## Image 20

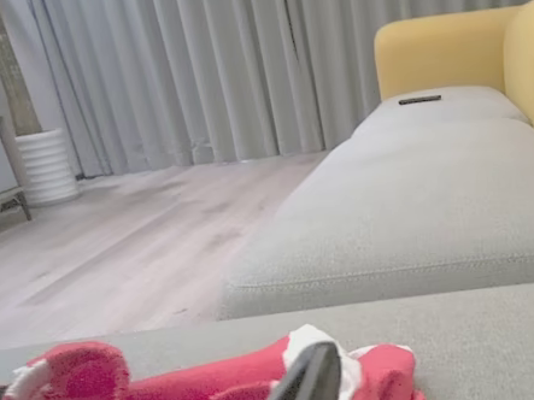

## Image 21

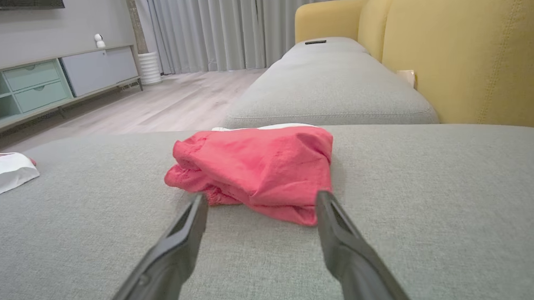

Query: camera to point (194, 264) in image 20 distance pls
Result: 2.08 m
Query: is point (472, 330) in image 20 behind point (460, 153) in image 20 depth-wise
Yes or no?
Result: No
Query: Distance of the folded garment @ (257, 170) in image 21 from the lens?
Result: 0.24 m
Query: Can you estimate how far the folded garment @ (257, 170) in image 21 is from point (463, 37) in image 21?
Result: 0.64 m
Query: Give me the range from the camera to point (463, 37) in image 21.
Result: 0.62 m
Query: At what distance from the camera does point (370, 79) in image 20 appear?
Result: 3.89 m
